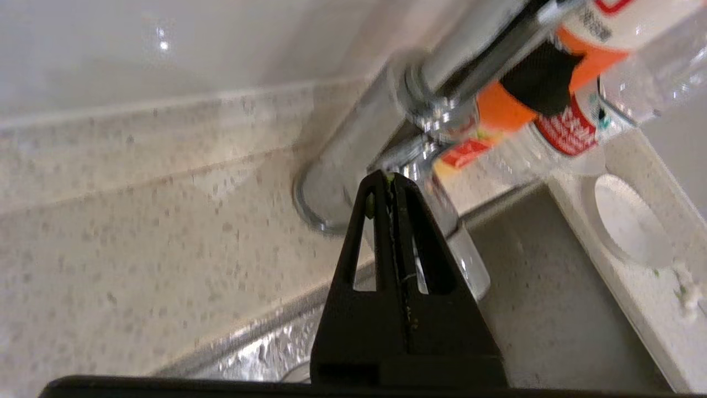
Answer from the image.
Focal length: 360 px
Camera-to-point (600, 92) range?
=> approx. 21.6 centimeters
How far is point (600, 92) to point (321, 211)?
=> approx. 18.8 centimeters
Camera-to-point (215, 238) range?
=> approx. 19.9 centimeters
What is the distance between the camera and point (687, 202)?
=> approx. 37.1 centimeters
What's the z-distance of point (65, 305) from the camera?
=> approx. 15.6 centimeters
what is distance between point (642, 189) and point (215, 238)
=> approx. 44.1 centimeters
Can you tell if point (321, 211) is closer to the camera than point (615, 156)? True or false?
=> true
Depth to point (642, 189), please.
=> approx. 38.9 centimeters
